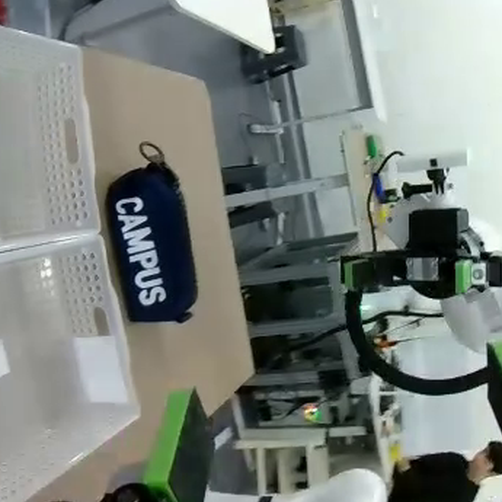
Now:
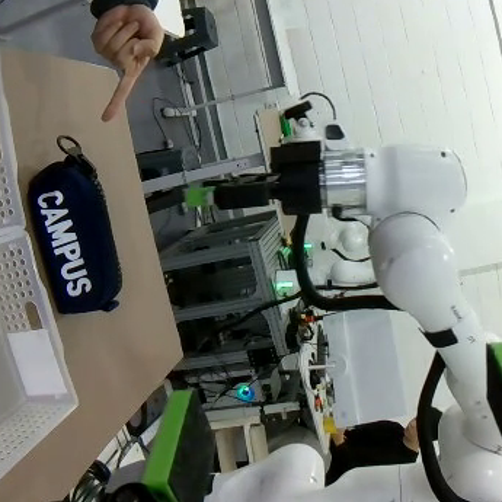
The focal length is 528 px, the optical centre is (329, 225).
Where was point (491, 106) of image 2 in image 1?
out of view
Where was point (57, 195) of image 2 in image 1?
[136, 202]
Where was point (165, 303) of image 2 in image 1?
[240, 317]
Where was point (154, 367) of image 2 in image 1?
[224, 381]
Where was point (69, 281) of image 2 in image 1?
[142, 289]
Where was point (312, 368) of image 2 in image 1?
[382, 394]
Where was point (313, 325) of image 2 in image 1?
[386, 350]
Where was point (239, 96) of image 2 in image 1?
[326, 116]
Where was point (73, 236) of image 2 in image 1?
[150, 244]
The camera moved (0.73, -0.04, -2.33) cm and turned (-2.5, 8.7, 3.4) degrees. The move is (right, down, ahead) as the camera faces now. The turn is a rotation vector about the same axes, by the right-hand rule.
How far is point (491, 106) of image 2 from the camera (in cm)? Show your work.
In image 1: out of view, so can't triangulate
Estimated depth ≈ 362.0 cm
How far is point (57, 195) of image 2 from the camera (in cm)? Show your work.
In image 1: (136, 202)
Lens distortion: too large to triangulate
Estimated depth ≈ 62.9 cm
